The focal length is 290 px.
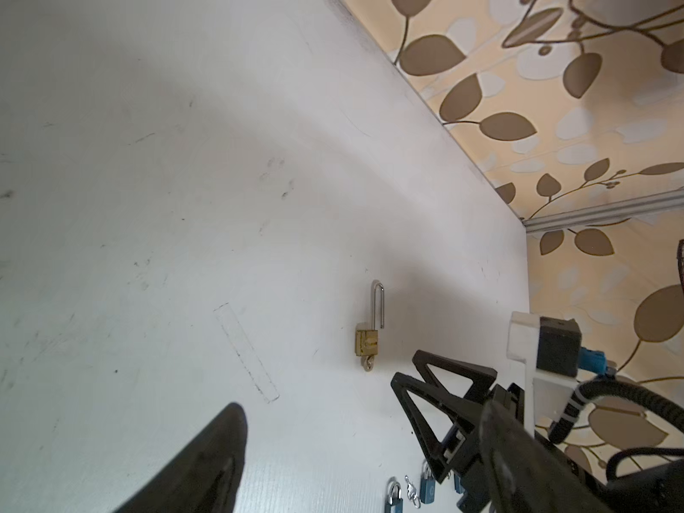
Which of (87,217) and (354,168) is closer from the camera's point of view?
(87,217)

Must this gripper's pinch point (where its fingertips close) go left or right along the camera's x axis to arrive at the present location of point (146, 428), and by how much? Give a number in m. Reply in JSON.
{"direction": "left", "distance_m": 0.132}

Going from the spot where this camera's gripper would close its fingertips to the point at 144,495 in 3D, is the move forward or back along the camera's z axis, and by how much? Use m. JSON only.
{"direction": "back", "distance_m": 0.030}

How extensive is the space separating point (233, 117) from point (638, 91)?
63.3cm

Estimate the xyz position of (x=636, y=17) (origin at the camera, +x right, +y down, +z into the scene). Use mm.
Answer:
(395, -300, 350)

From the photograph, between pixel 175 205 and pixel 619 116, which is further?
pixel 619 116

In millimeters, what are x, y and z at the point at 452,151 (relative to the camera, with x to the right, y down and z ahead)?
(221, -194, 552)

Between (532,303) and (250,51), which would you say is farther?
(532,303)

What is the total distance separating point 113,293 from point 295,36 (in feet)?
0.962

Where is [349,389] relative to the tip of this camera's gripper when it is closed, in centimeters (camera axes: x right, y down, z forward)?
(0.3, 8.3, 21.5)

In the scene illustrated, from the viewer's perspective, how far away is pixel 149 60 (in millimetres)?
224

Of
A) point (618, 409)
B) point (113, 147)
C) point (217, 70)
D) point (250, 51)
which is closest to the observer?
point (113, 147)

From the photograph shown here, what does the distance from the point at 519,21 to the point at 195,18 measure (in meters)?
0.415

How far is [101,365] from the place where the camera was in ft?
0.610

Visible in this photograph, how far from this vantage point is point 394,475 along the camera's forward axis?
336mm

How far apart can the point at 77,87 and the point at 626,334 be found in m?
1.033

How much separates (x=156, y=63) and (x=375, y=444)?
1.284 feet

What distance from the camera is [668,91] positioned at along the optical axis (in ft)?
1.397

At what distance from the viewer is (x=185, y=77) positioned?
0.782 feet

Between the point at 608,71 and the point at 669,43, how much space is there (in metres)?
0.066

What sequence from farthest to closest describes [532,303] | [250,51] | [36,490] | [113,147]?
1. [532,303]
2. [250,51]
3. [113,147]
4. [36,490]

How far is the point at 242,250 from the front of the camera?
0.822ft

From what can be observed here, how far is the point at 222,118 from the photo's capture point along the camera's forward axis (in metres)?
0.254

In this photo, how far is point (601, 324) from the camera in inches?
27.42

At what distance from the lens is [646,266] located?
660mm

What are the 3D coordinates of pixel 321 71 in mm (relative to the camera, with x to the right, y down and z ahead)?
(-22, -203, 339)

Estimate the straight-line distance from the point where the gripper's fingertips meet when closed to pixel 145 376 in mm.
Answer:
172
